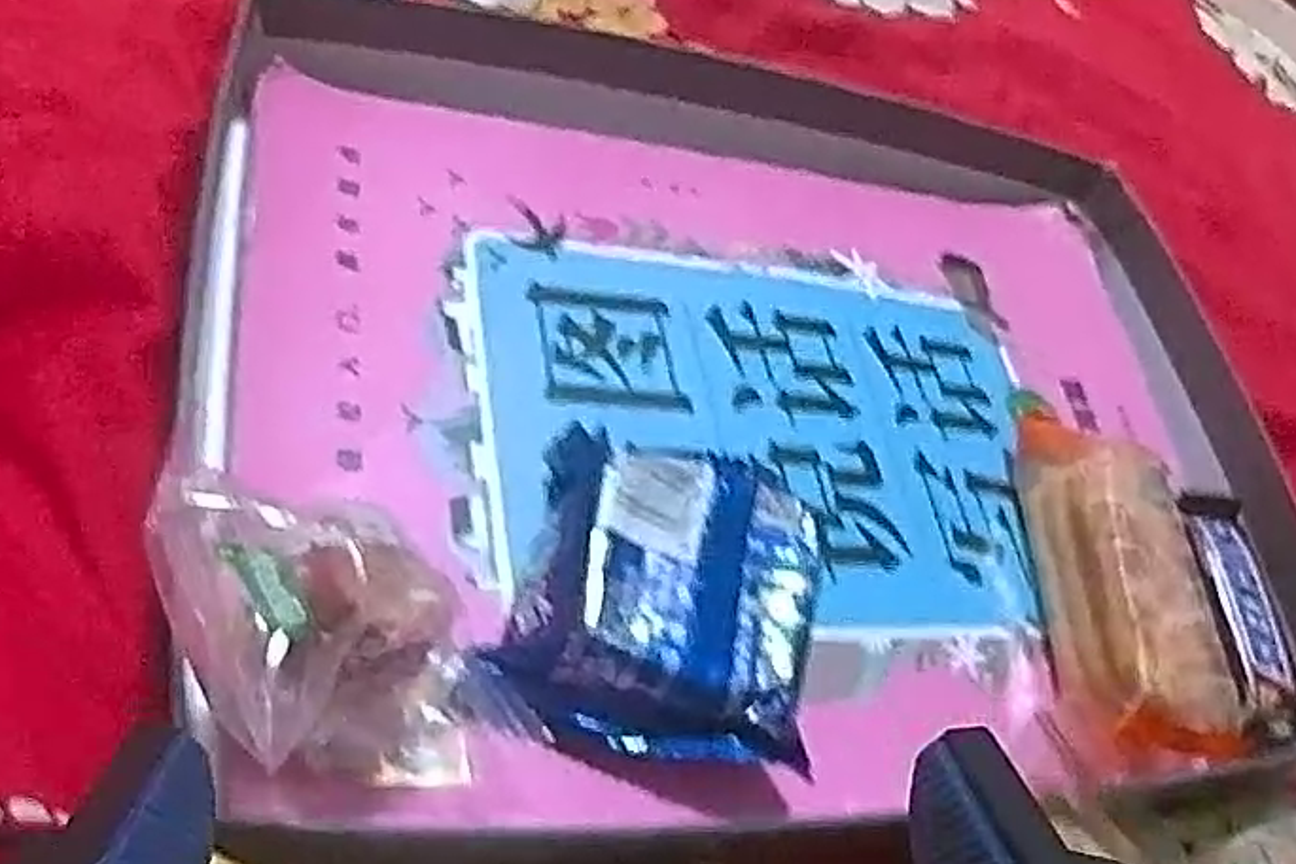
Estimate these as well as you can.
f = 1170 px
<question>Turned upside down by a half turn, would the image show the orange cracker pack in its left half? Format: JSON</question>
<answer>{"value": "yes"}</answer>
<question>Which way, right or left, should the shallow dark box at (1215, 420) be pushed, as seen from the camera, to bring it to the middle of the picture? Format: JSON</question>
<answer>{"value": "left"}</answer>
<question>Would pushing the blue packet at (674, 617) to the left, as seen from the camera, move it toward the orange cracker pack? Format: JSON</question>
<answer>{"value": "no"}</answer>
<question>Suppose the image is cut in two down the middle and only the left piece is saved. Is the part of the shallow dark box at (1215, 420) in the saved piece? Format: JSON</question>
<answer>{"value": "no"}</answer>
